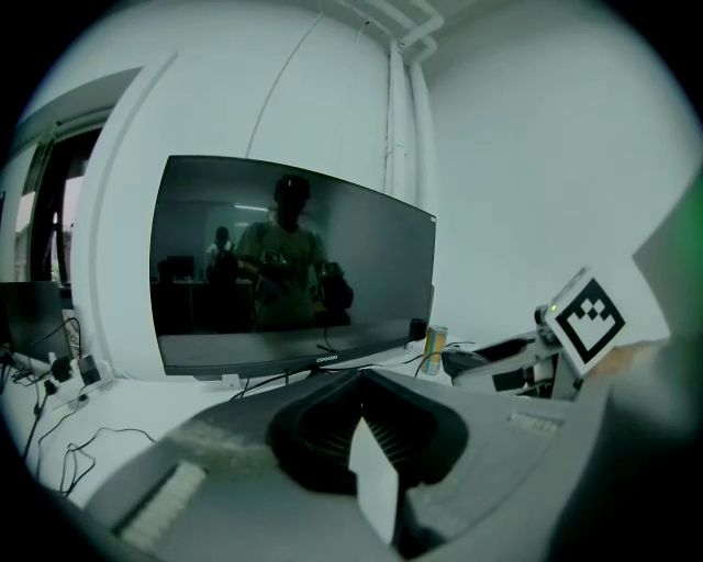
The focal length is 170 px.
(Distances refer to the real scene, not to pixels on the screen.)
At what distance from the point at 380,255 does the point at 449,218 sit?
2.113 feet

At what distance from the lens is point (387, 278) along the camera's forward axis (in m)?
0.364

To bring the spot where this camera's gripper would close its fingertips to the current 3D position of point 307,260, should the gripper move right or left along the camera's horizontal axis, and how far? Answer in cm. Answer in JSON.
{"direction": "left", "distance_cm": 9.0}

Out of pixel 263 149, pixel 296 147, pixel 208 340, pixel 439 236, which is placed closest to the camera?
pixel 208 340

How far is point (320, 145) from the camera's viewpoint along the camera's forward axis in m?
0.459

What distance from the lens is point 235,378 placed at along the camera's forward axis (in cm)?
30.4

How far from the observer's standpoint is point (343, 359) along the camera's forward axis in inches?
13.09

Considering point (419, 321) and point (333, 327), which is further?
point (419, 321)

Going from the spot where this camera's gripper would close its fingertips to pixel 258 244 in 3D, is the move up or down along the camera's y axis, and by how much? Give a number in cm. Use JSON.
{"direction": "up", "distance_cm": 11.5}

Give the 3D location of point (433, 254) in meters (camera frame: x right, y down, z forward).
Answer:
(0.219, -0.083, 0.436)

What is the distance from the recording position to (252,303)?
23.8cm

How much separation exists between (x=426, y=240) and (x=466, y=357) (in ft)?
1.056

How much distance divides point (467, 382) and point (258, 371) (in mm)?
320

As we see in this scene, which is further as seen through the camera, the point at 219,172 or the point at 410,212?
the point at 410,212

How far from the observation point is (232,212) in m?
0.205

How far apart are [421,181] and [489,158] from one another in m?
0.365

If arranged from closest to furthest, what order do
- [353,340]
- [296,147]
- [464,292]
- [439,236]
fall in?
[353,340] < [296,147] < [464,292] < [439,236]

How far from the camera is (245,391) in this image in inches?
11.46

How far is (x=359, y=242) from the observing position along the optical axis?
31.9 cm

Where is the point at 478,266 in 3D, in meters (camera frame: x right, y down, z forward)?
(0.553, -0.079, 0.644)

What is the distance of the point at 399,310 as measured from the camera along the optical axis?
0.397 metres

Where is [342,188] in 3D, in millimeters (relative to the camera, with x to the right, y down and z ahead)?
(-25, -180, 285)

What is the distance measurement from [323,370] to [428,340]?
11.74 inches

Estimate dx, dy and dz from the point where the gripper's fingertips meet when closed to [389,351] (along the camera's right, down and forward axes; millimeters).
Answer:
(113, 191, 452)

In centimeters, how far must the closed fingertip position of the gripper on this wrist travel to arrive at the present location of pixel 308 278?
20.1

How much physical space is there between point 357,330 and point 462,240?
27.29 inches

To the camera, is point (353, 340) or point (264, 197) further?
point (353, 340)
